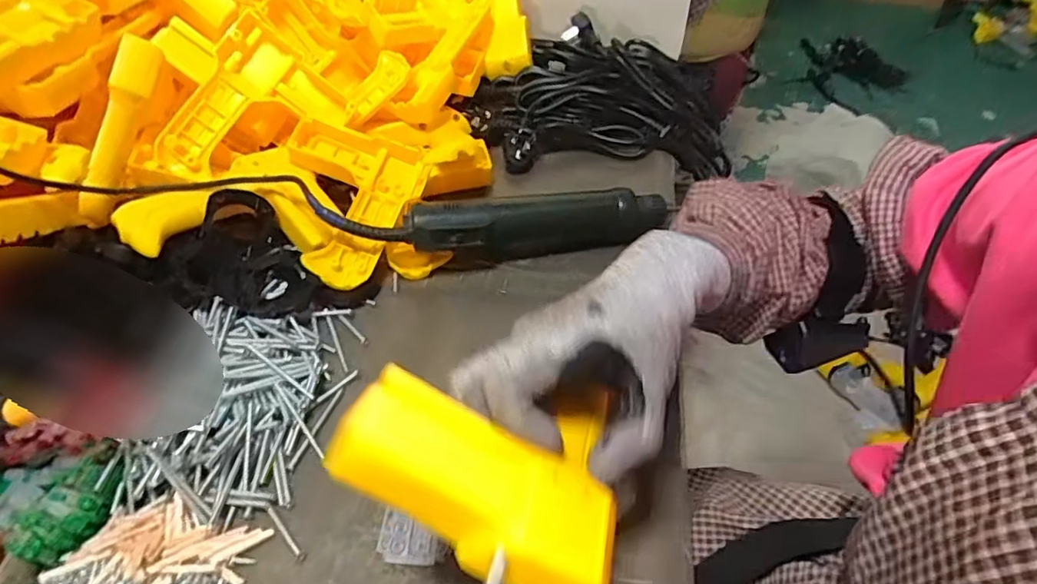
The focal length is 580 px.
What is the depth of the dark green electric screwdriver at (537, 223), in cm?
47.0
